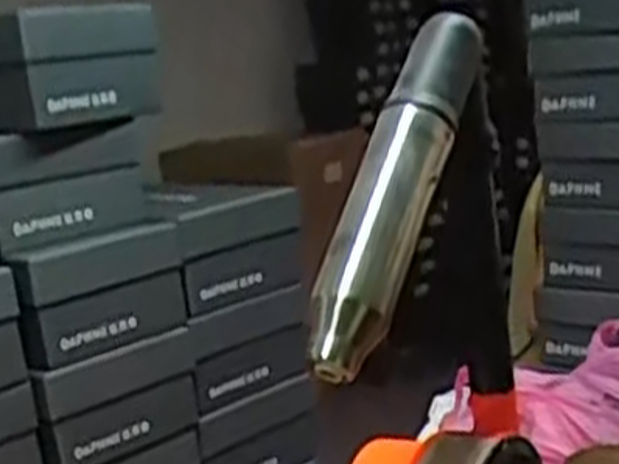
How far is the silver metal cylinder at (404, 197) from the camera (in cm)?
77.8
